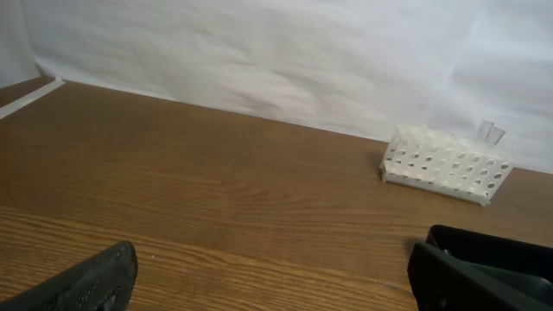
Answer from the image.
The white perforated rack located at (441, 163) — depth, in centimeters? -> 45.4
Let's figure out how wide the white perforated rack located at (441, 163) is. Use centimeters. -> 9.6
